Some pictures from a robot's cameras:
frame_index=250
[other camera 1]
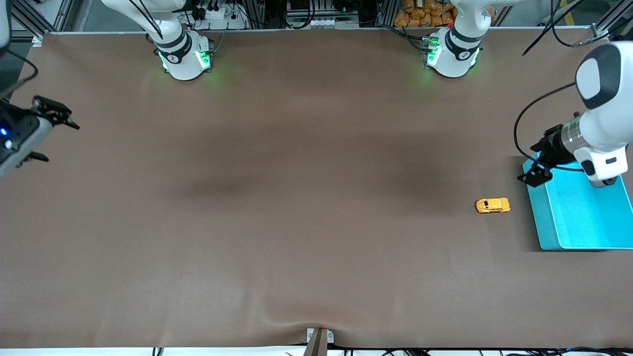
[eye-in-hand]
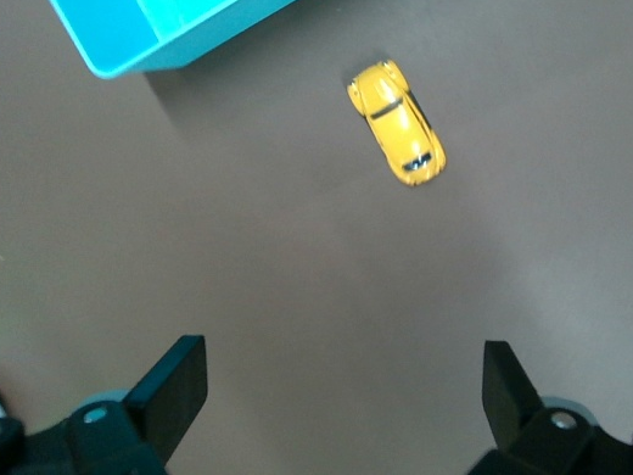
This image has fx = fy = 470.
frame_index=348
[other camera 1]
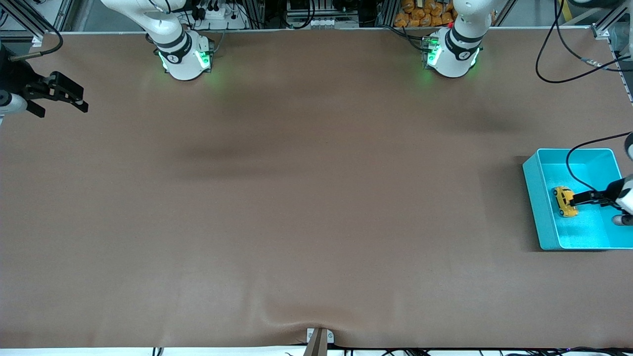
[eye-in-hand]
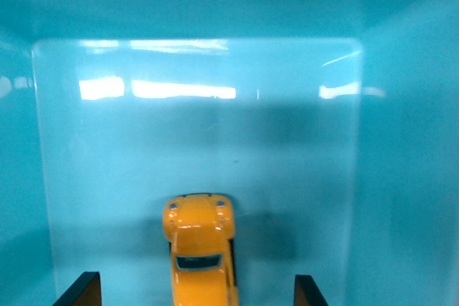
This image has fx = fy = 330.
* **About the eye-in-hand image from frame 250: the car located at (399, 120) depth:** 380 millimetres
